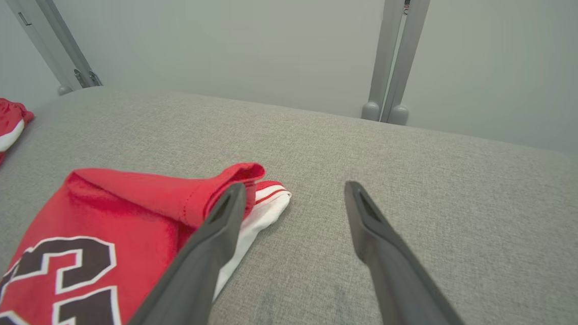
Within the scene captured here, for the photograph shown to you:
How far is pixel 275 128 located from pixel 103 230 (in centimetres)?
21.4

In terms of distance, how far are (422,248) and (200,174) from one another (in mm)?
211

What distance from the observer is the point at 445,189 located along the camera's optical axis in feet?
0.762

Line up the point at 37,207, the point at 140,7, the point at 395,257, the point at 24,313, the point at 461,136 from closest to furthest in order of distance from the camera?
1. the point at 395,257
2. the point at 24,313
3. the point at 37,207
4. the point at 461,136
5. the point at 140,7

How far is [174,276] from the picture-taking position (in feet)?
0.209

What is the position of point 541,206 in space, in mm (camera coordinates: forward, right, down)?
(216, 226, 39)

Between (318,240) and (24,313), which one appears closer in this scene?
(24,313)

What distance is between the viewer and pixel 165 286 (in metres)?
0.061

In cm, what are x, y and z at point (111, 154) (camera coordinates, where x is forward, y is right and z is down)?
(29.2, -21.1, -1.0)

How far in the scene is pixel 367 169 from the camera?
25.5cm

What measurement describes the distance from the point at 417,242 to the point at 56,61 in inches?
41.37

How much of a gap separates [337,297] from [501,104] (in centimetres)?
56.7

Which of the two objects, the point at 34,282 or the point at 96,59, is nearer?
the point at 34,282

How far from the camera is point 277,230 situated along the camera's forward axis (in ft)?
0.673

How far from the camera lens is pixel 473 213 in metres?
0.211

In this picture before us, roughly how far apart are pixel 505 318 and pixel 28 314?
0.270 m

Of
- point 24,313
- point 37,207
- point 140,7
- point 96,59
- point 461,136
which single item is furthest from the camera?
point 96,59

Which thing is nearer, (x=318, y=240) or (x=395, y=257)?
(x=395, y=257)

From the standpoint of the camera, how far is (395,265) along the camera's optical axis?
70mm

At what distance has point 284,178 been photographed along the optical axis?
0.249m

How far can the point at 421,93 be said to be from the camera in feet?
1.810

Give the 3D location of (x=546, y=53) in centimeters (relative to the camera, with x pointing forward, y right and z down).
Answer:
(42.6, 45.3, -19.2)

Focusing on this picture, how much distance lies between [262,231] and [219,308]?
63 mm
